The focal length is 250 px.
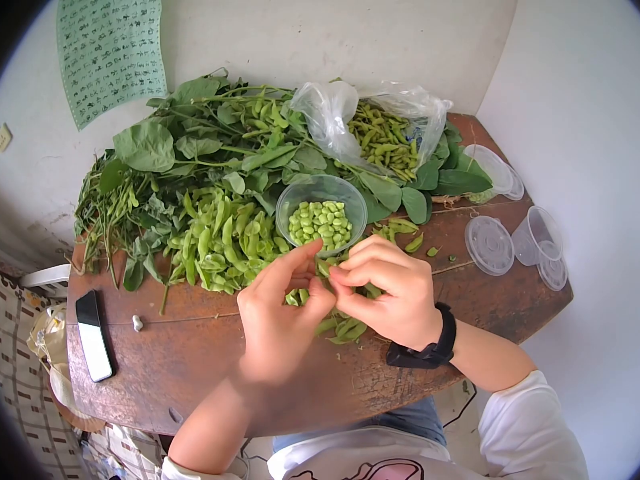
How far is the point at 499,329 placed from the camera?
1.008 ft

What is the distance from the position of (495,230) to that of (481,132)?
35.8 cm

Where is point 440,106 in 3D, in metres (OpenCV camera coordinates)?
(0.219, -0.249, 0.366)

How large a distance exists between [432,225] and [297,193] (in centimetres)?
23.2

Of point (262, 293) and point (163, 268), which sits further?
point (163, 268)

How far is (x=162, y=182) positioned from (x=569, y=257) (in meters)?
0.901

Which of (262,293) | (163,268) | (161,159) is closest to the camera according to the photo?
(262,293)

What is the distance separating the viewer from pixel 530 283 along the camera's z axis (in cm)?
34.3

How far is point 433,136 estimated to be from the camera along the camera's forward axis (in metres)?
0.391

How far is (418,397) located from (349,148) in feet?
1.204

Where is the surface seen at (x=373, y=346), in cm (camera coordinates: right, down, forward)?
(6.9, 14.3, 30.2)

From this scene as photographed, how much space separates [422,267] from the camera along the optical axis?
0.657ft

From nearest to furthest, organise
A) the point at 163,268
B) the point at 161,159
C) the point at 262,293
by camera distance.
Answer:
the point at 262,293 < the point at 161,159 < the point at 163,268

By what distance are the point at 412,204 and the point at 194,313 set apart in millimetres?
368

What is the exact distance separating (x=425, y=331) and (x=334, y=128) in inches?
10.31

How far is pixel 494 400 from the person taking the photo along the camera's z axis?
8.55 inches

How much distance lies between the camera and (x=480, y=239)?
0.371 meters

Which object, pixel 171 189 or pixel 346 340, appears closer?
pixel 346 340

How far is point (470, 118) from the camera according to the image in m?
0.558

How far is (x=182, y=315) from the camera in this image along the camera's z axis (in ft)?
1.002

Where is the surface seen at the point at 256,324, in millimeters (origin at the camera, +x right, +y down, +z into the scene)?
(-53, 69, 190)

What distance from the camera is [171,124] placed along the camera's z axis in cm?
28.4
